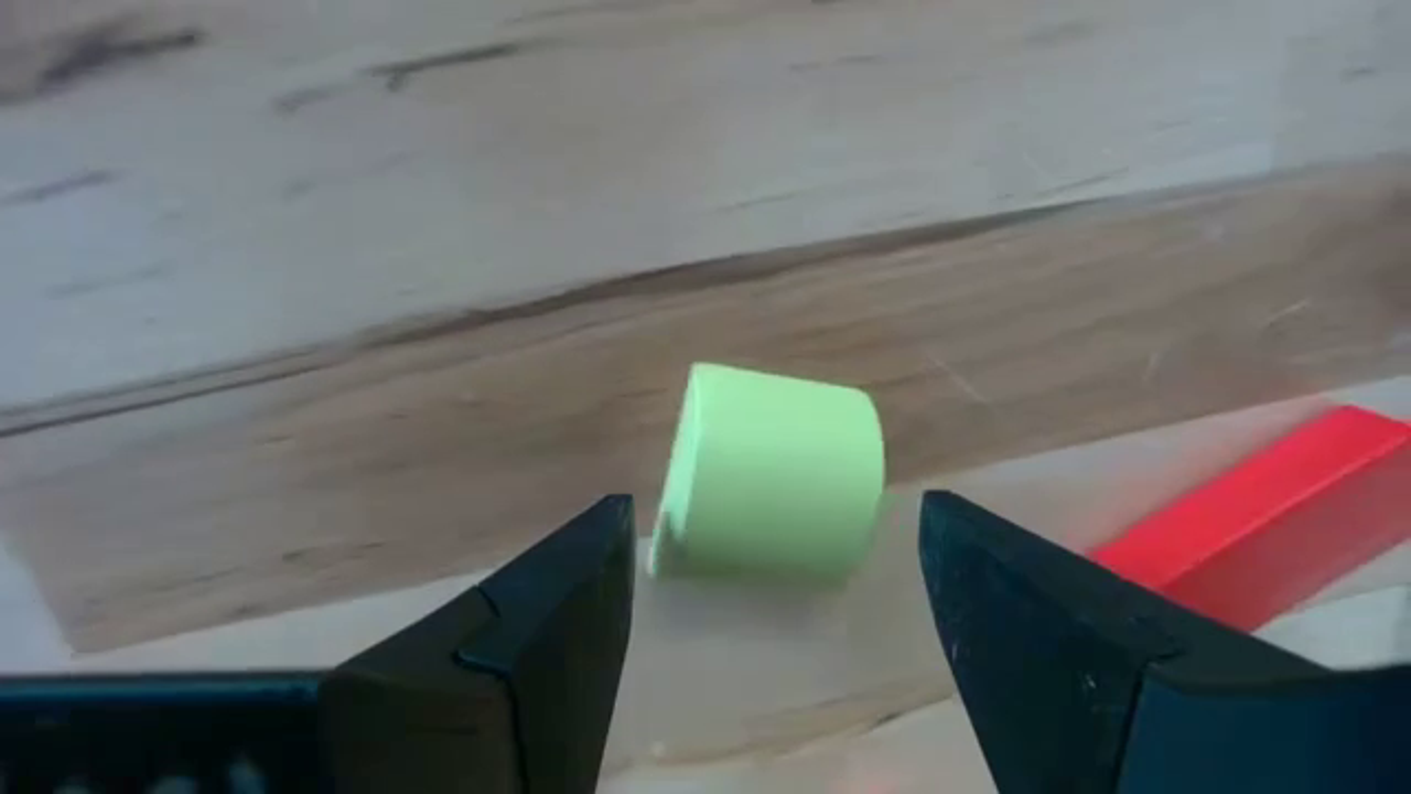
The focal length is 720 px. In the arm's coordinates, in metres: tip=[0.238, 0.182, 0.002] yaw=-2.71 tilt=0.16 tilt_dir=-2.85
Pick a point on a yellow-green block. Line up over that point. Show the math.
Yellow-green block: at (770, 477)
Going straight down, the gripper lands at: (786, 520)
Error right in the image ~ -0.003 m
Error up in the image ~ 0.008 m
Image right, in the arm's axes = (cos(yaw), sin(yaw)) = (cos(-2.71), sin(-2.71)) = (-0.908, -0.418)
Image up, in the arm's axes = (-sin(yaw), cos(yaw)) = (0.418, -0.908)
Move = error right * image right + error up * image up = -0.003 * (-0.908, -0.418) + 0.008 * (0.418, -0.908) = (0.006, -0.006) m
New position = tip + move = (0.238, 0.182) + (0.006, -0.006) = (0.244, 0.176) m
Distance to move = sqrt(0.006**2 + (-0.006)**2) = 0.008 m
Lined up before the move (within 0.02 m)? 0.008 < 0.02, so yes
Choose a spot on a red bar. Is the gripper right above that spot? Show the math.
Red bar: at (1235, 519)
Going straight down, the gripper lands at: (786, 520)
Error right in the image ~ 0.093 m
Error up in the image ~ -0.014 m
Image right, in the arm's axes = (cos(yaw), sin(yaw)) = (cos(-2.71), sin(-2.71)) = (-0.908, -0.418)
Image up, in the arm's axes = (-sin(yaw), cos(yaw)) = (0.418, -0.908)
Move = error right * image right + error up * image up = 0.093 * (-0.908, -0.418) + (-0.014) * (0.418, -0.908) = (-0.090, -0.026) m
New position = tip + move = (0.238, 0.182) + (-0.090, -0.026) = (0.148, 0.156) m
Distance to move = sqrt((-0.090)**2 + (-0.026)**2) = 0.094 m
Lined up (within 0.02 m)? 0.094 >= 0.02, so no
